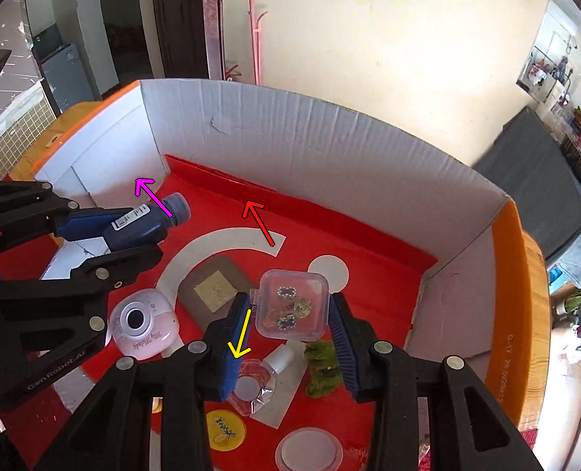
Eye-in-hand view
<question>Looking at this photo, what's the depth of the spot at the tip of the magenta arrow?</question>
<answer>Roughly 186 mm.</answer>
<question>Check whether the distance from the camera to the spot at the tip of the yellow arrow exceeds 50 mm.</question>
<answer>Yes.</answer>
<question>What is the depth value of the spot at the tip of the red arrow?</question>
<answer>Maybe 197 mm.</answer>
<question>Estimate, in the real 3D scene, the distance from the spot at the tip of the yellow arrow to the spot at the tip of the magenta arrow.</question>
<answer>They're about 181 mm apart.</answer>
